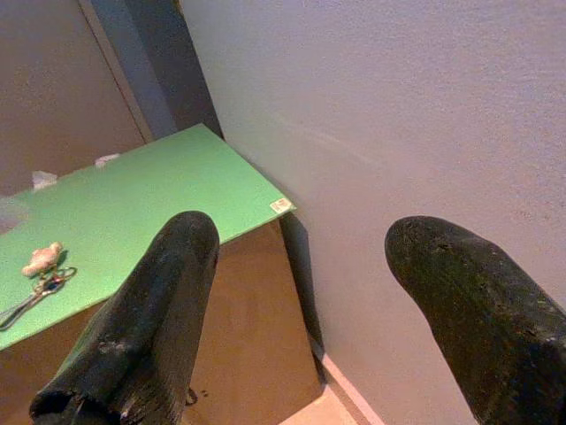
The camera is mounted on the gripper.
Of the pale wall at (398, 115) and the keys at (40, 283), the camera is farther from the keys.
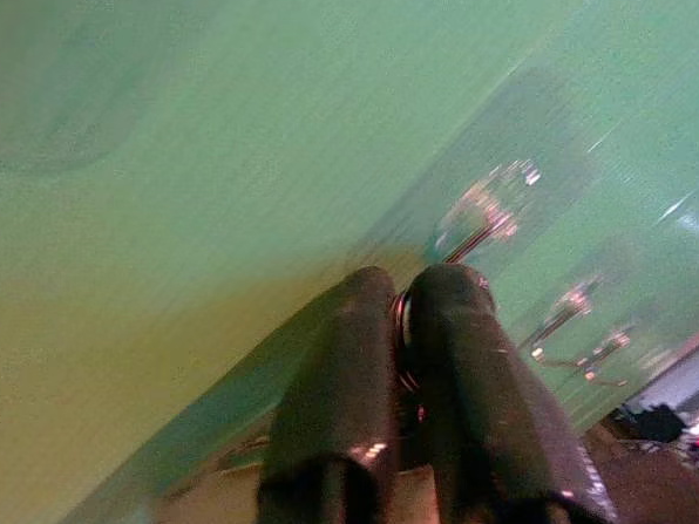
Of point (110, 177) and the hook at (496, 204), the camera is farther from the hook at (496, 204).
